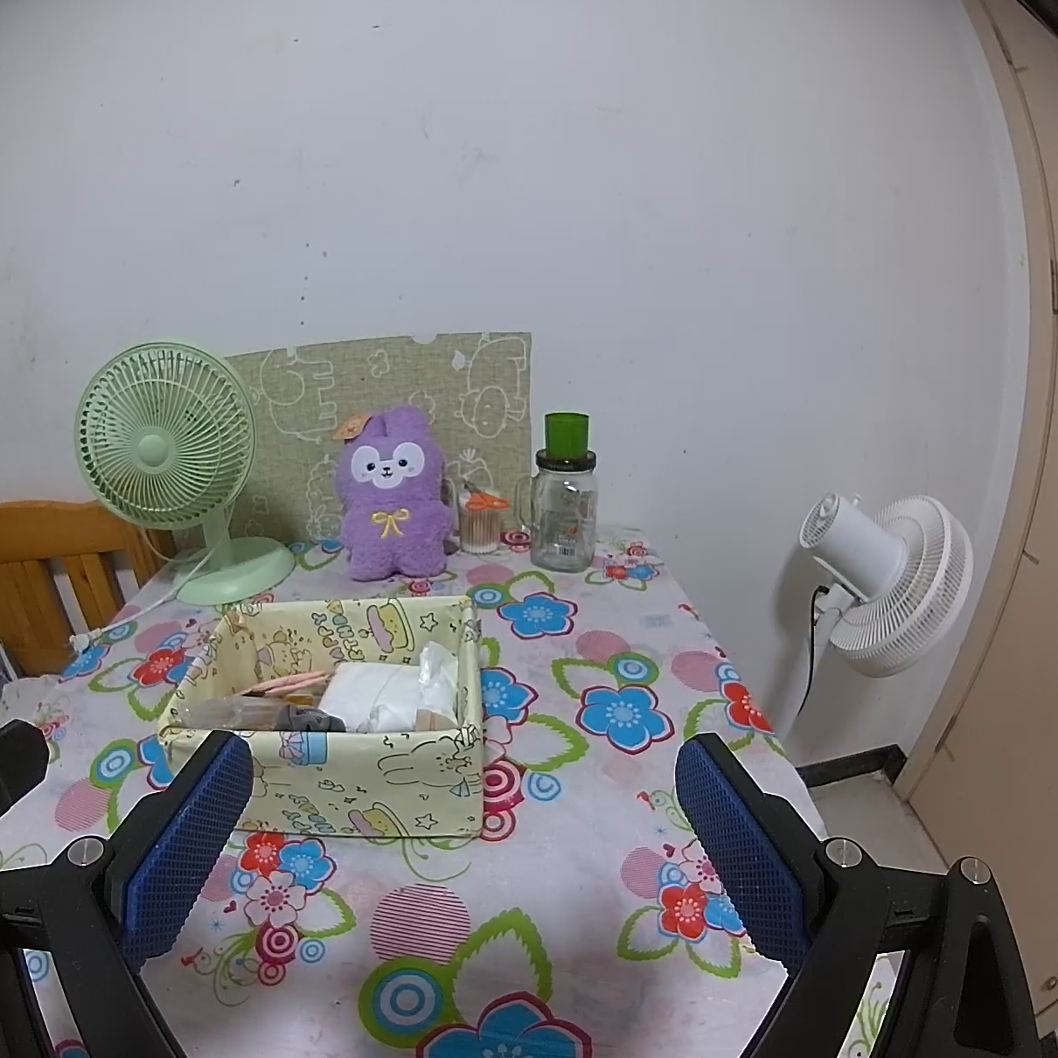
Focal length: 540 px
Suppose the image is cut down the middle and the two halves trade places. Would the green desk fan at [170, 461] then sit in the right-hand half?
yes
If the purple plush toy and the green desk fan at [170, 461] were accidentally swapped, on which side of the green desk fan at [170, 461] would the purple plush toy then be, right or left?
left
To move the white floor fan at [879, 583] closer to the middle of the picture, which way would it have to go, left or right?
left
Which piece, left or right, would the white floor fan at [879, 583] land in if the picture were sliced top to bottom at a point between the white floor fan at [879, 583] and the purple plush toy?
right
